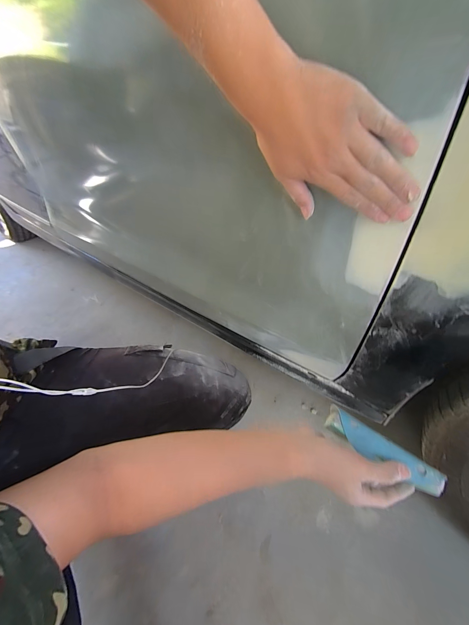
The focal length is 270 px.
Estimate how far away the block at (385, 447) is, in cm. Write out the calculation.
Edges: (327, 417), (444, 490)
Real size ≈ 18.1 cm
Size in the image = √((444 − 327)² + (490 − 417)²) = 138 px
Distance from the camera = focal length × real size ÷ size in the image = 270 × 18.1 ÷ 138 = 35.4 cm
